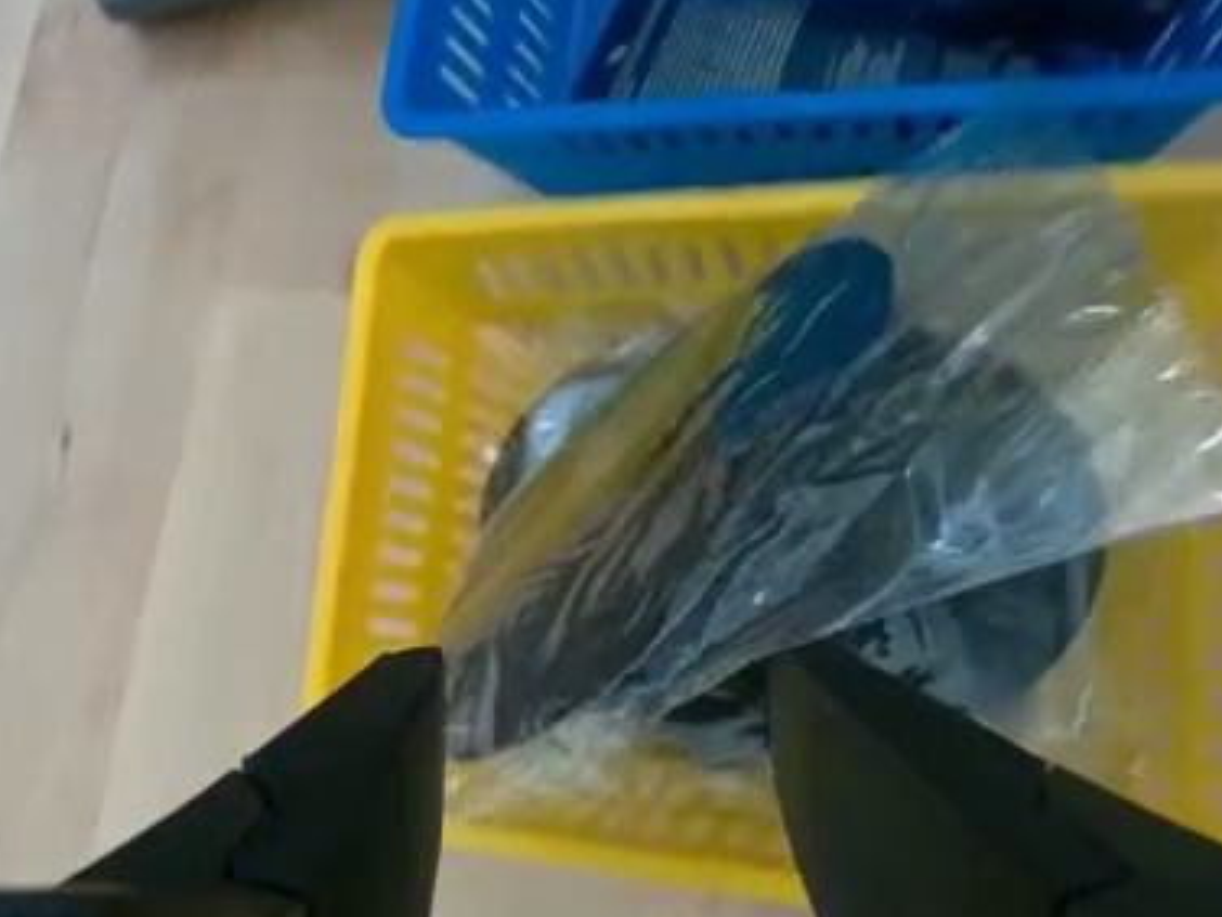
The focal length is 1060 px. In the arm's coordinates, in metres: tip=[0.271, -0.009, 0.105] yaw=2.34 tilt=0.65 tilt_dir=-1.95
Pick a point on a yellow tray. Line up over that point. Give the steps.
Yellow tray: at (1204, 616)
Spot straight below the gripper: (663, 686)
Gap right in the picture ≈ 0.077 m
Gap up in the picture ≈ 0.010 m
Picture right, in the arm's axes = (cos(yaw), sin(yaw)) = (cos(2.34), sin(2.34)) = (-0.696, 0.718)
Picture up, in the arm's axes = (-sin(yaw), cos(yaw)) = (-0.718, -0.696)
Move = gap right × picture right + gap up × picture up = 0.077 × (-0.696, 0.718) + 0.010 × (-0.718, -0.696) = (-0.061, 0.048) m
Goal = tip + move = (0.271, -0.009) + (-0.061, 0.048) = (0.210, 0.039) m
Distance to move = √((-0.061)² + 0.048²) = 0.078 m
Lined up before the move (within 0.02 m)? 0.078 ≥ 0.02, so no
